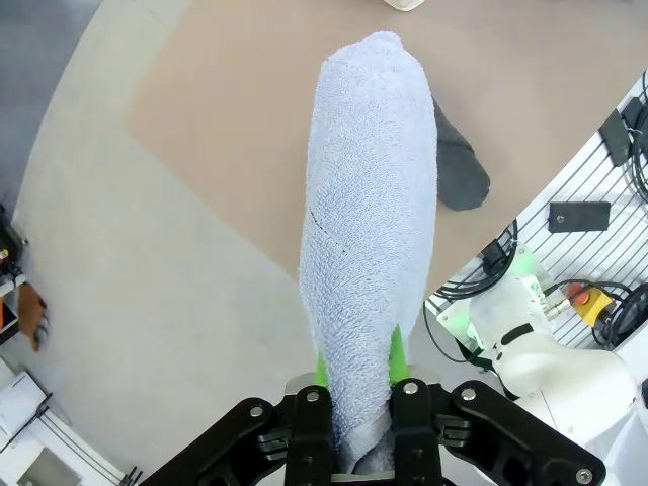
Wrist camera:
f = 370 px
Q1. Give a pixel on a light blue cone-folded towel, and its distance along the optical axis in centimetres.
A1. (369, 214), 14.0 cm

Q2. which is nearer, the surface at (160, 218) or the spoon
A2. I can't see the spoon here.

